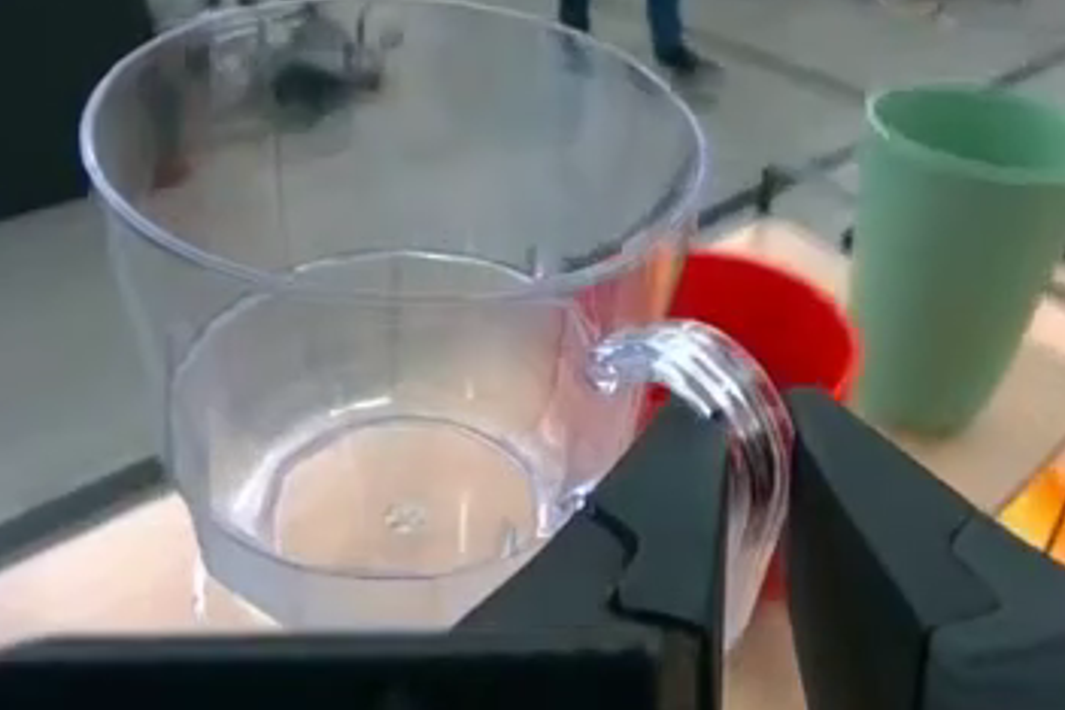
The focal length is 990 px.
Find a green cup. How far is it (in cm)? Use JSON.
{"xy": [999, 131], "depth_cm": 38.3}
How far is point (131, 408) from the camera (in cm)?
167.0
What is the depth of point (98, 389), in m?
1.709
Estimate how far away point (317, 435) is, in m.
0.124
